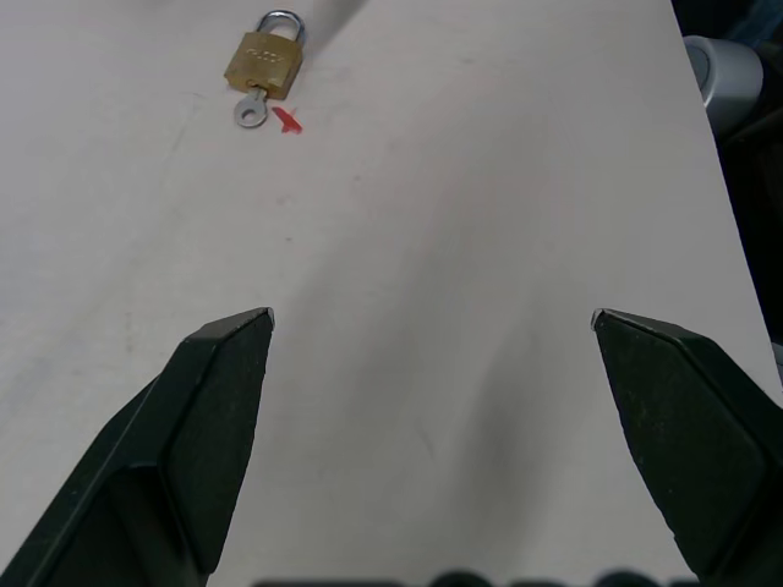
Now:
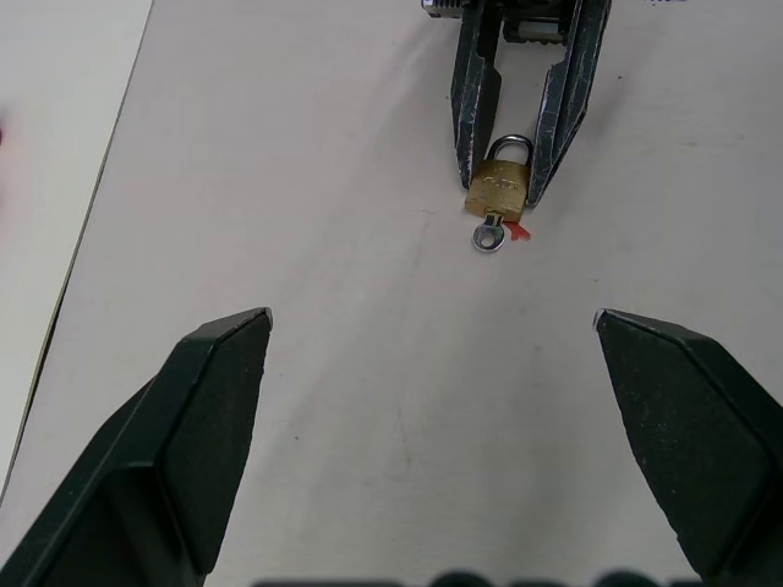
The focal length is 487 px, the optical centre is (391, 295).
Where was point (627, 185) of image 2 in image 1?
[404, 85]
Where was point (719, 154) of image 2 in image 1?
[495, 70]
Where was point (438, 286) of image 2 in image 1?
[192, 166]
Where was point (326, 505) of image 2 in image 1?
[14, 396]
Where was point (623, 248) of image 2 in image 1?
[390, 146]
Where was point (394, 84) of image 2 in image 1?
out of view
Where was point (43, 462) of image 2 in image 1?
out of view
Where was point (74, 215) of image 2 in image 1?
out of view
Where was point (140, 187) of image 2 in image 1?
out of view
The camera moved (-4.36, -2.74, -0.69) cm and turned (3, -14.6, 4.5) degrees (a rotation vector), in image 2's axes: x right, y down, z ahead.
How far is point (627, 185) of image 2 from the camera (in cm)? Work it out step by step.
Same point in image 1: (404, 85)
Lens distortion: small
Without the rotation = (404, 85) rotated by (-3, 14.6, -4.5) degrees = (514, 103)
Shift in x = 514 - 627 = -113 px
Pixels from centre = 514 - 391 = 123 px
Depth = (focal length * move right - pixels from centre * move ahead) / shift = (487 * (-4.36) - 123 * (-0.69)) / (-113) = (-2123.32 - (-84.87)) / (-113) = -2038.45 / (-113) = 18.0 cm
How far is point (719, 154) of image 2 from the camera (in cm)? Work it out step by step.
Same point in image 1: (495, 70)
Lens distortion: small
Without the rotation = (495, 70) rotated by (-3, 14.6, -4.5) degrees = (612, 69)
Shift in x = 612 - 719 = -107 px
Pixels from centre = 612 - 391 = 221 px
Depth = (focal length * move right - pixels from centre * move ahead) / shift = (487 * (-4.36) - 221 * (-0.69)) / (-107) = (-2123.32 - (-152.49)) / (-107) = -1970.83 / (-107) = 18.4 cm
